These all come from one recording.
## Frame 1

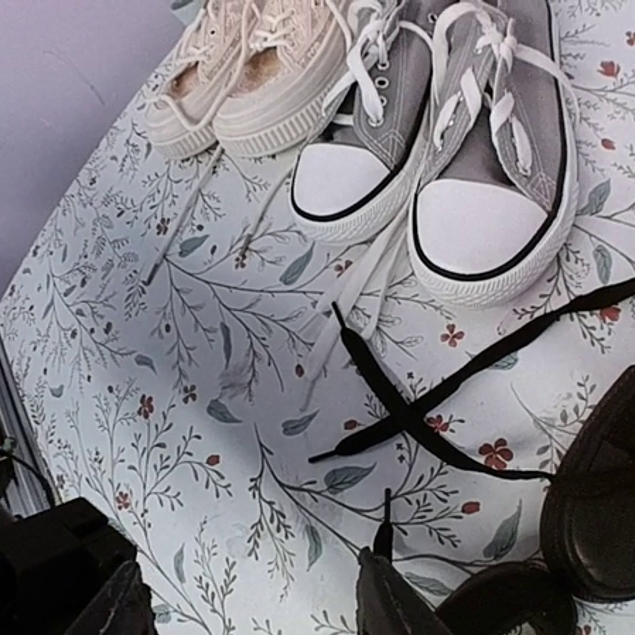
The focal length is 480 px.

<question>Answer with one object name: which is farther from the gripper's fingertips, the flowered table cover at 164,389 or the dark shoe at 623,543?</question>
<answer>the flowered table cover</answer>
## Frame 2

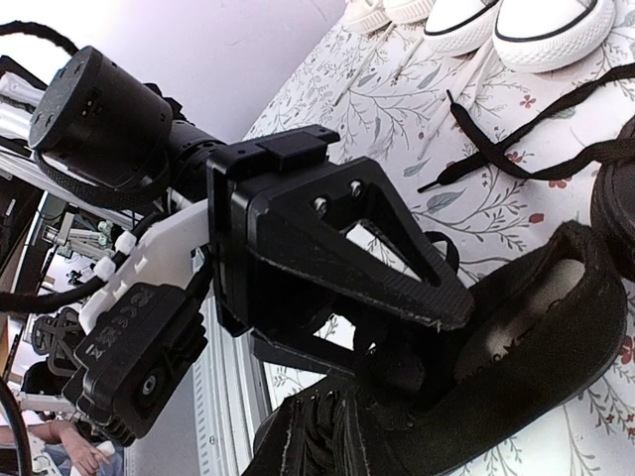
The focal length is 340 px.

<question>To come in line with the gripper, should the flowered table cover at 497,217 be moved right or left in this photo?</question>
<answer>left</answer>
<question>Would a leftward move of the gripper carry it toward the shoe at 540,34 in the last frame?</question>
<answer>no</answer>
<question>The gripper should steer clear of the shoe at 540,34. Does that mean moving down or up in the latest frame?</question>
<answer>down</answer>
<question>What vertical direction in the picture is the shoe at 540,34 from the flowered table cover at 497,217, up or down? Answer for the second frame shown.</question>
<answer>up</answer>
